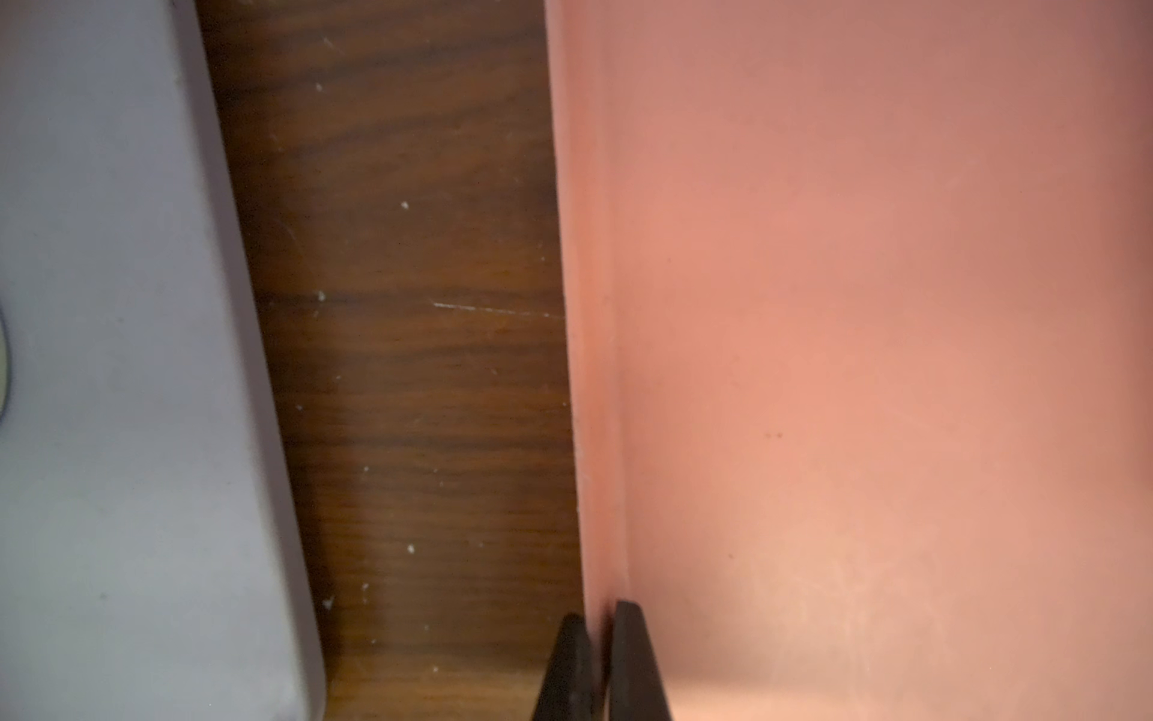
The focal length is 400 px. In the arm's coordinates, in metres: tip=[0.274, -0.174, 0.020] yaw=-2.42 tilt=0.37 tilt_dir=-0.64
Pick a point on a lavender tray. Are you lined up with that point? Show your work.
Lavender tray: pixel (124, 468)
Spot straight below the gripper: (578, 590)
Offset right in the picture ≈ -0.121 m
Offset up in the picture ≈ 0.027 m
Picture right, in the arm's axes = (cos(yaw), sin(yaw)) = (cos(-2.42), sin(-2.42)) = (-0.751, -0.661)
Picture up, in the arm's axes = (-sin(yaw), cos(yaw)) = (0.661, -0.751)
Move = offset right * picture right + offset up * picture up = -0.121 * (-0.751, -0.661) + 0.027 * (0.661, -0.751) = (0.109, 0.060) m
Goal = tip + move = (0.274, -0.174) + (0.109, 0.060) = (0.383, -0.114) m
Distance to move = sqrt(0.109^2 + 0.060^2) = 0.124 m
Lined up (within 0.02 m)? 0.124 >= 0.02, so no
